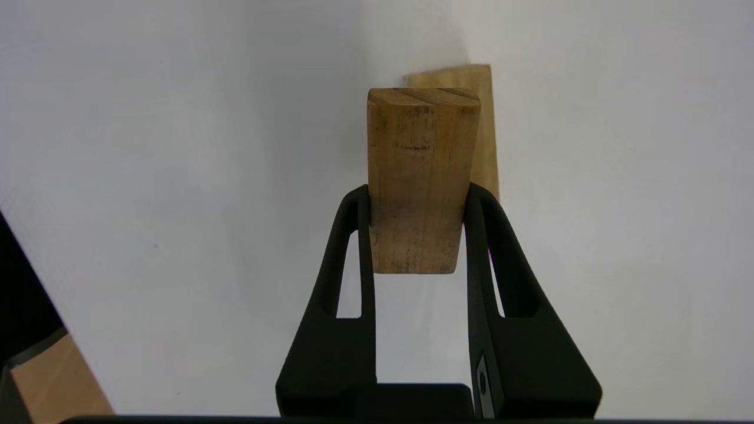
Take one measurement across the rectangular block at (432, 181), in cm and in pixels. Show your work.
True size ≈ 3.2 cm
Opposite edges: (368, 181), (469, 181)
Size in the image = 469 − 368 = 101 px
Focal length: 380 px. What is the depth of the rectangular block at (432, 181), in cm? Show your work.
Distance from the camera = focal length × true size ÷ size in the image = 380 × 3.2 ÷ 101 = 12.0 cm
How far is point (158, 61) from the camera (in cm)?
19.3
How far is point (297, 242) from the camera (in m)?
0.232
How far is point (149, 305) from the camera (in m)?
0.240
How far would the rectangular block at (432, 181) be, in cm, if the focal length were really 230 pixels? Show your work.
Distance from the camera = focal length × true size ÷ size in the image = 230 × 3.2 ÷ 101 = 7.3 cm
